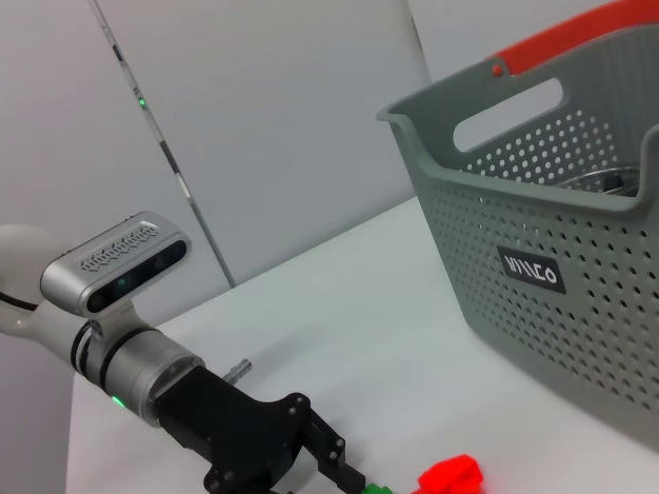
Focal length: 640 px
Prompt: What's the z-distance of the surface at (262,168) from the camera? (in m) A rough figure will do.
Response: The camera is 0.88 m from the surface at (262,168).

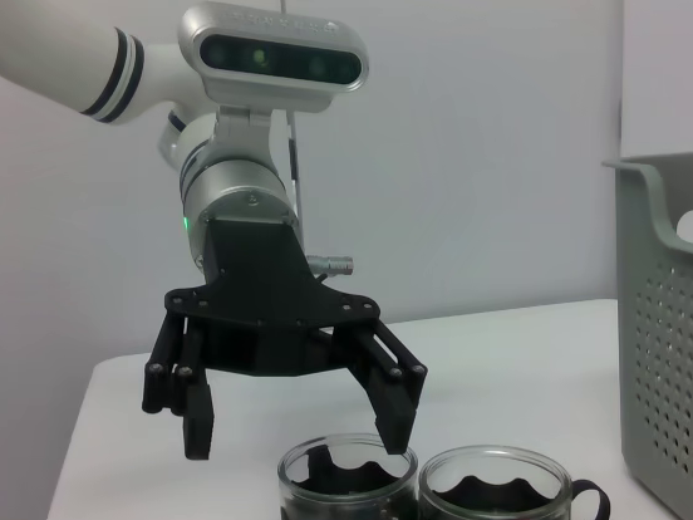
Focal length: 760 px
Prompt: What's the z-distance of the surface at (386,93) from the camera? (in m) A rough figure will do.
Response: The camera is 0.83 m from the surface at (386,93).

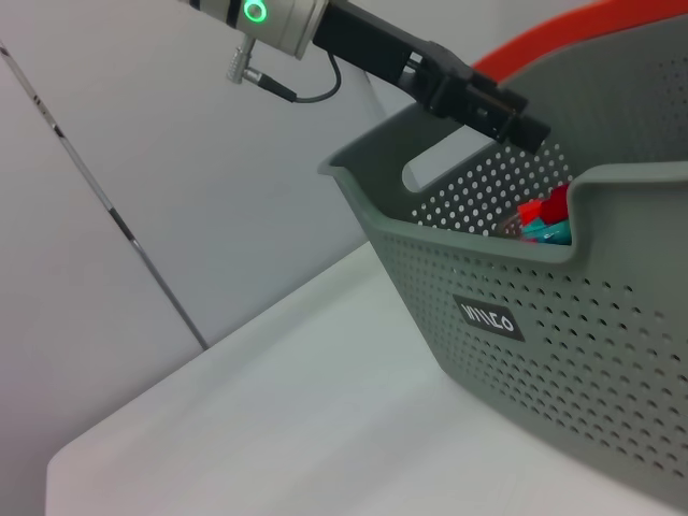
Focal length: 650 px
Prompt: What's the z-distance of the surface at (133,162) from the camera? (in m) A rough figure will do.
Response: The camera is 0.80 m from the surface at (133,162).

